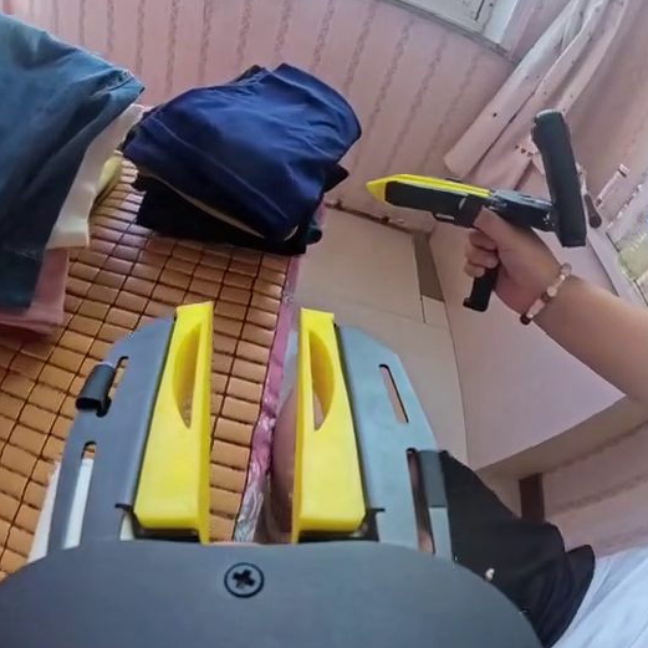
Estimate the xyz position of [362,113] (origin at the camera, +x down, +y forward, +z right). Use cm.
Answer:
(-73.3, 111.5, 16.0)

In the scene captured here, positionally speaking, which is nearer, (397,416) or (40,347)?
(397,416)

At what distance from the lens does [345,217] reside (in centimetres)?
149.0

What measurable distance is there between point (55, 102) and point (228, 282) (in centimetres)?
23.2

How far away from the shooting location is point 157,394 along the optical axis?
0.078 m

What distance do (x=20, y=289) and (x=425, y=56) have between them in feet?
4.059

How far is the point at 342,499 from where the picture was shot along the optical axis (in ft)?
0.220

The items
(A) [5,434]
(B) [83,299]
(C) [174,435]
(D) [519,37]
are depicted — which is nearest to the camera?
(C) [174,435]

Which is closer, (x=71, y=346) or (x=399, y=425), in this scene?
(x=399, y=425)

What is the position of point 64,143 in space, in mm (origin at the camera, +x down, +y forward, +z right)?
(-135, 191, -188)

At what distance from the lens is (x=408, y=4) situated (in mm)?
784

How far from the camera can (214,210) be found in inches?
13.45

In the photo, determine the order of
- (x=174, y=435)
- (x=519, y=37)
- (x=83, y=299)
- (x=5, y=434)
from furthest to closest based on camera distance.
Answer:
(x=519, y=37), (x=83, y=299), (x=5, y=434), (x=174, y=435)

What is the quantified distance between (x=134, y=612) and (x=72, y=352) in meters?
0.276

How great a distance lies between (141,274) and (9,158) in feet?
0.556

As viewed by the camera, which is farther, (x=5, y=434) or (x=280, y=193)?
(x=280, y=193)

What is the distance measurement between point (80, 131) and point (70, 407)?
216 millimetres

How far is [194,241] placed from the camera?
1.188 ft

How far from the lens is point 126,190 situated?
0.372m

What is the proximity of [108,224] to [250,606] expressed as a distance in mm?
402

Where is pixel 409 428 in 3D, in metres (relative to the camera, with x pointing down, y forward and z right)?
(0.025, 0.084, 0.021)

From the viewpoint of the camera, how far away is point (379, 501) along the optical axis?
2.66 inches

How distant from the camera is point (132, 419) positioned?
0.233 feet
